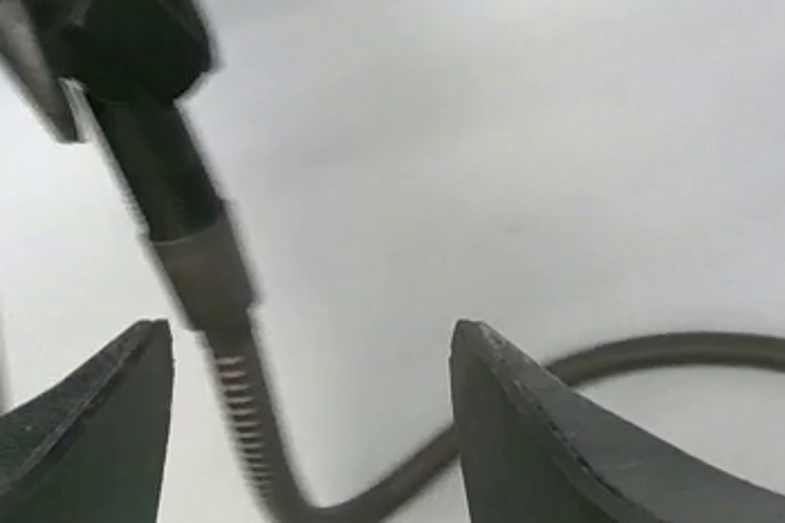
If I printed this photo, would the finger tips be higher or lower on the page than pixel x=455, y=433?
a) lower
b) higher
b)
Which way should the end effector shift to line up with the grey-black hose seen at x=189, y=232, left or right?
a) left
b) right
a)
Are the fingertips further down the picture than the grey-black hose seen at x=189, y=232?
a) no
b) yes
b)
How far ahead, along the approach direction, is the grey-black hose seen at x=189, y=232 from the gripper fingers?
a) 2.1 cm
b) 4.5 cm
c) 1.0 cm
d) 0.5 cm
b)
